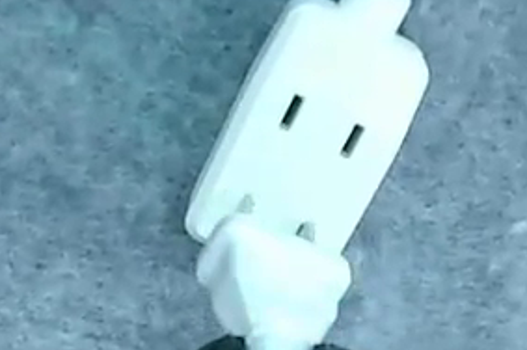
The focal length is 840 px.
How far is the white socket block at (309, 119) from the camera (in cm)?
14.8
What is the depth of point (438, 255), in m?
0.180
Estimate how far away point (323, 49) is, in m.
0.142
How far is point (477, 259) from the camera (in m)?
0.181
